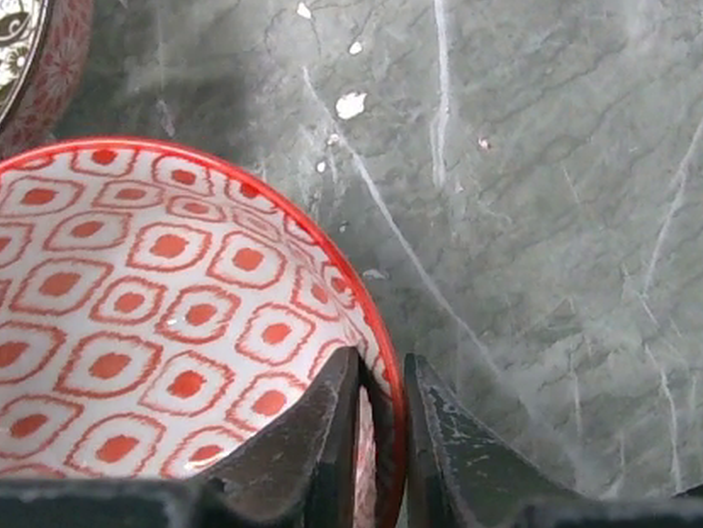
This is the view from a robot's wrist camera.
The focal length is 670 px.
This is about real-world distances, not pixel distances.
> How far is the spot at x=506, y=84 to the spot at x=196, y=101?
roughly 8.6 cm
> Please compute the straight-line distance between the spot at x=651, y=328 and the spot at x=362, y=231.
roughly 8.1 cm
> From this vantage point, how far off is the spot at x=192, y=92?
roughly 19.0 cm
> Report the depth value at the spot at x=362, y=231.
roughly 18.2 cm
